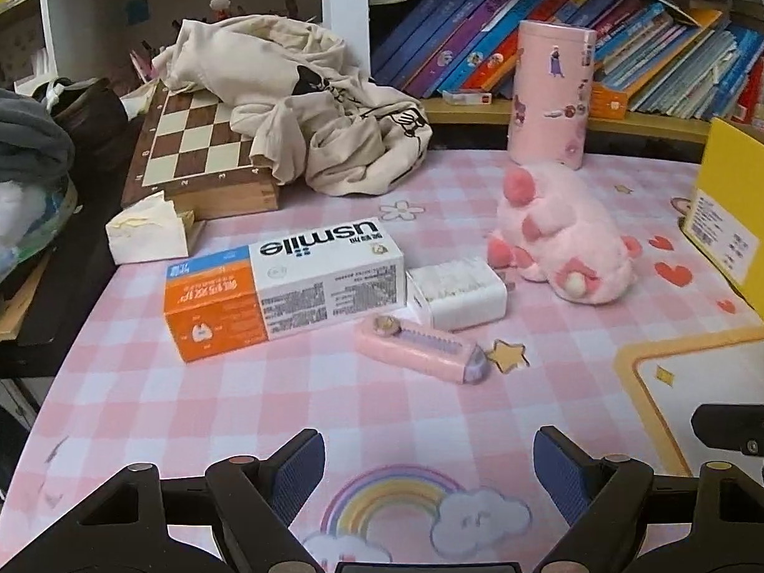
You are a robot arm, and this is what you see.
the pink utility knife_width (metres): 0.024
the pink utility knife end-to-end length (metres): 0.076
true distance the pink utility knife seen at (389,339) to the chessboard seen at (187,153) (metres): 0.280
more distant: the pink utility knife or the pink cylindrical canister: pink cylindrical canister
